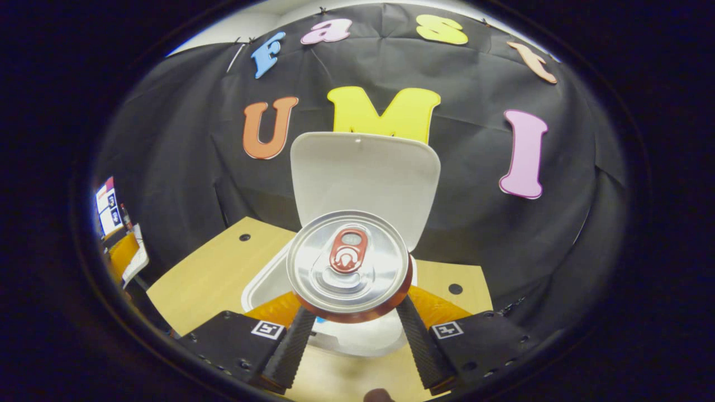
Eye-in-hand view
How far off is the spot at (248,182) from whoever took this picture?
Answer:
713 mm
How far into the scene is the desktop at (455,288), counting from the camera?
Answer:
470 mm
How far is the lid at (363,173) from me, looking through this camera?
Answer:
203 mm
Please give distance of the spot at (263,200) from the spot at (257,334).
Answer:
772 mm
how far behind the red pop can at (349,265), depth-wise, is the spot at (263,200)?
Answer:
634 mm
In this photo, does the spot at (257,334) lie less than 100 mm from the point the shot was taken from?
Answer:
yep
